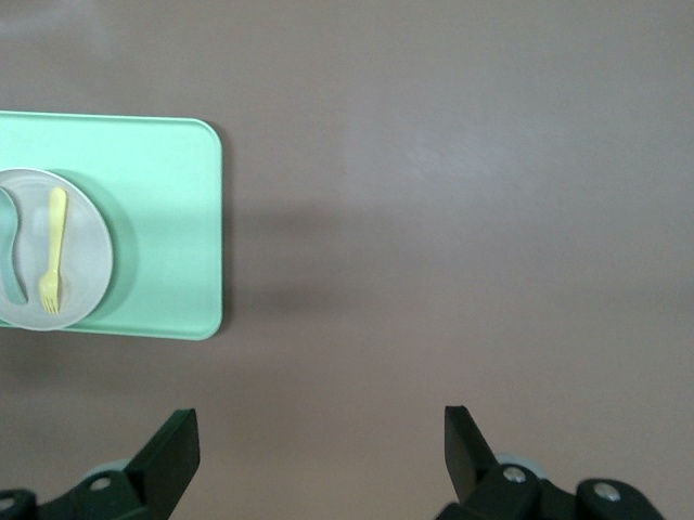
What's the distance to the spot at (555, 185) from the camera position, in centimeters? 47.2 centimeters.
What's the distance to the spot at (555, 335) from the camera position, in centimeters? 50.2 centimeters.
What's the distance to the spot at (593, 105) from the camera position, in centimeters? 45.4 centimeters.
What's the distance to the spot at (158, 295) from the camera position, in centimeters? 52.2 centimeters.
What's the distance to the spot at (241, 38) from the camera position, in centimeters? 46.5 centimeters.
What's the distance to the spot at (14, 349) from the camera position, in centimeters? 55.2 centimeters.
